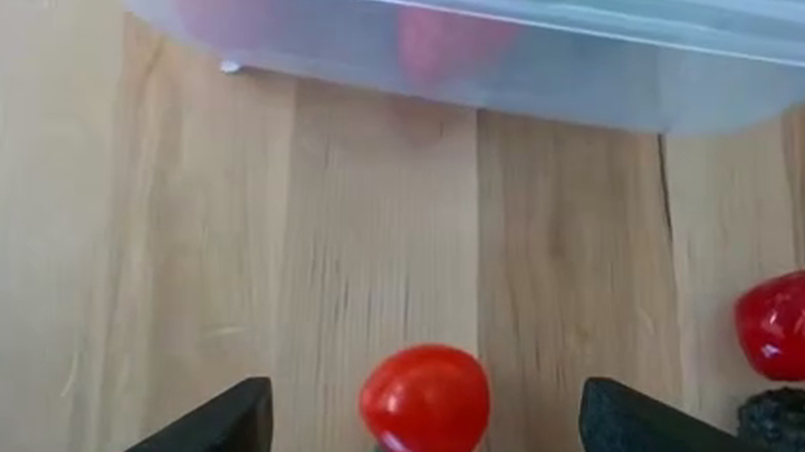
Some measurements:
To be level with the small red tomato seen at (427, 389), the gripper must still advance 0.8 cm.
